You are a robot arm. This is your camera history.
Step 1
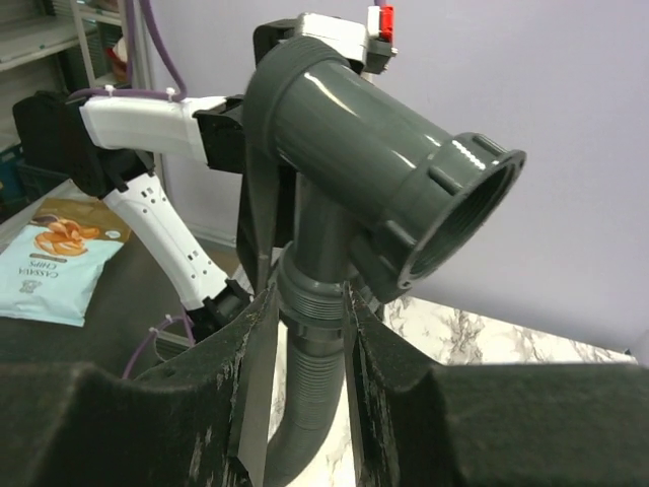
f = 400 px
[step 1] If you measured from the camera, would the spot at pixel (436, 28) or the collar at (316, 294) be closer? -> the collar at (316, 294)
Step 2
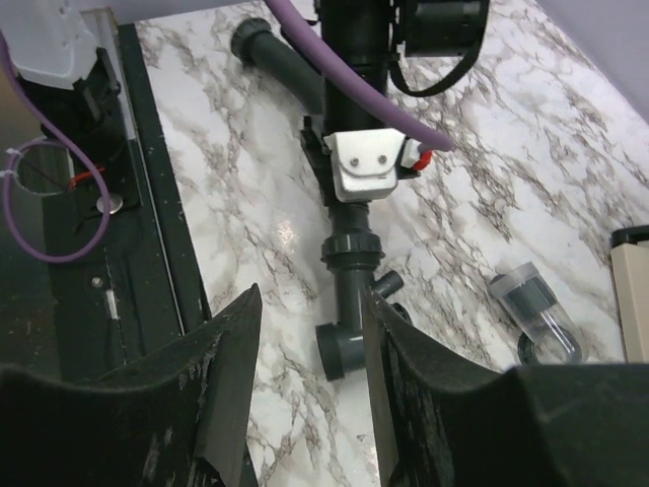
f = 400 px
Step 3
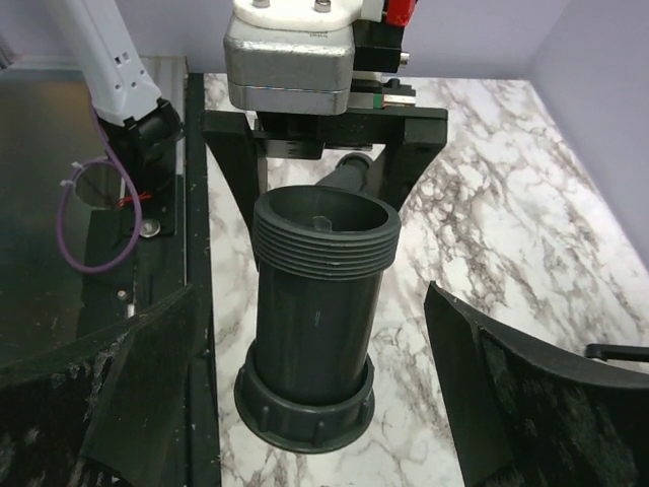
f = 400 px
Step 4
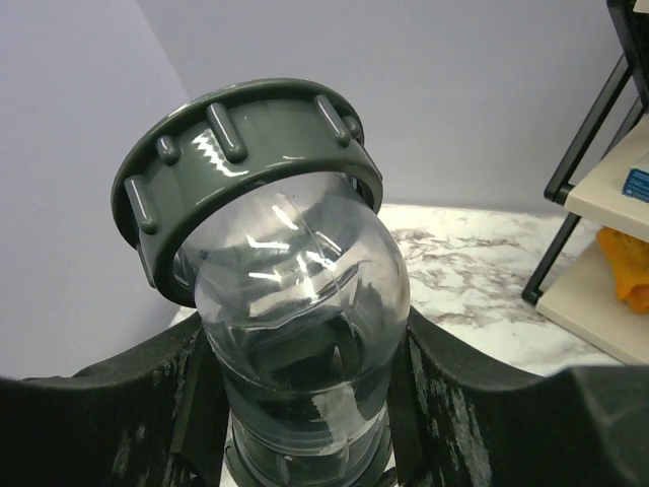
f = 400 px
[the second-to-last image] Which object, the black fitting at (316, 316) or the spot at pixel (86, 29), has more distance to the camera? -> the spot at pixel (86, 29)
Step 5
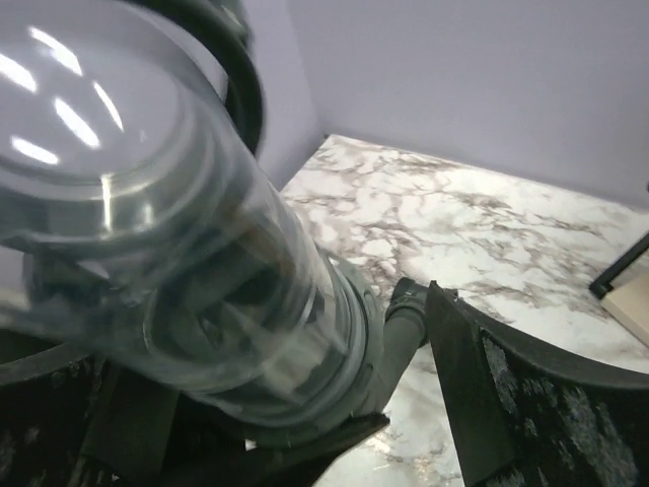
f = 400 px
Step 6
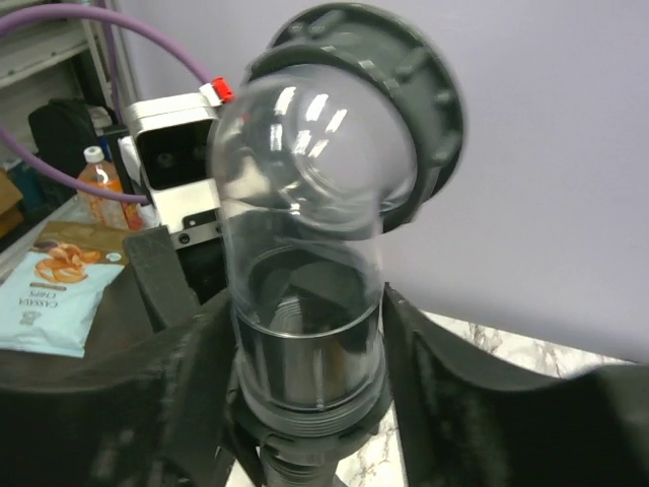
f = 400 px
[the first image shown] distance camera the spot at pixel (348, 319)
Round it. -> roughly 0.12 m
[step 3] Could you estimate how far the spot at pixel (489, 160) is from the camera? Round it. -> roughly 0.74 m
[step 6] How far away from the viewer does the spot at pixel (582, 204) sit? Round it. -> roughly 0.60 m
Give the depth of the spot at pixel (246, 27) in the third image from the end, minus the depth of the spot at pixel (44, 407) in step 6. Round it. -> 0.60 m
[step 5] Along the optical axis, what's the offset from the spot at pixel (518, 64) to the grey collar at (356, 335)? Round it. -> roughly -0.49 m
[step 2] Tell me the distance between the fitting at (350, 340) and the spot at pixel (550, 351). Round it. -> roughly 0.23 m
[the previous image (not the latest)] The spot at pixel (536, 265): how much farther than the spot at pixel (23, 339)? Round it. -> roughly 0.49 m
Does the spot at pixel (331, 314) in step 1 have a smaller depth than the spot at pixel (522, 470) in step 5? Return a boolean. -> false
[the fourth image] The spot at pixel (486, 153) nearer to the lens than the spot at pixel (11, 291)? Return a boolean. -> false
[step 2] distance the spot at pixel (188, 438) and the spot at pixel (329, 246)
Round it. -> roughly 0.34 m
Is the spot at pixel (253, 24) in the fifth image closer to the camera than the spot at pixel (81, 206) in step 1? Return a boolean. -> true
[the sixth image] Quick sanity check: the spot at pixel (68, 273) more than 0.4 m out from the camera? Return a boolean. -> true
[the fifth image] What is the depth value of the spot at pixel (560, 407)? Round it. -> roughly 0.06 m
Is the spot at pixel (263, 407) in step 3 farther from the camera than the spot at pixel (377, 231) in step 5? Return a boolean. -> false
